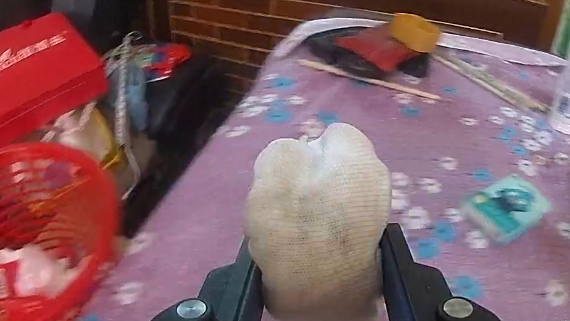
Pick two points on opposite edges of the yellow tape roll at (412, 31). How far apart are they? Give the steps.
Real size ≈ 7.3 cm
Opposite edges: (390, 20), (436, 43)
Size in the image = √((436 − 390)² + (43 − 20)²) = 51 px
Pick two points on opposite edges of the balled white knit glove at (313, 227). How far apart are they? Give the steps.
Real size ≈ 3.7 cm
Opposite edges: (243, 220), (382, 234)
Size in the image = √((382 − 243)² + (234 − 220)²) = 140 px
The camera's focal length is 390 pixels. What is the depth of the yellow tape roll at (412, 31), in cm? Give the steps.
Distance = focal length × real size / size in the image = 390 × 7.3 / 51 = 55.8 cm
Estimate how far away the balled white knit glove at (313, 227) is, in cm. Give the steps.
Distance = focal length × real size / size in the image = 390 × 3.7 / 140 = 10.3 cm
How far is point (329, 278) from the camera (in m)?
0.09
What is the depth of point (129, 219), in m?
0.71
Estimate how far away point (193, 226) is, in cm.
28.3
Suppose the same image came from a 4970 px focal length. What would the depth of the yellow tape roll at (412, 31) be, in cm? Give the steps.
Distance = focal length × real size / size in the image = 4970 × 7.3 / 51 = 711.4 cm
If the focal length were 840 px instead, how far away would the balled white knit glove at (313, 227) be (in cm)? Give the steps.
Distance = focal length × real size / size in the image = 840 × 3.7 / 140 = 22.2 cm
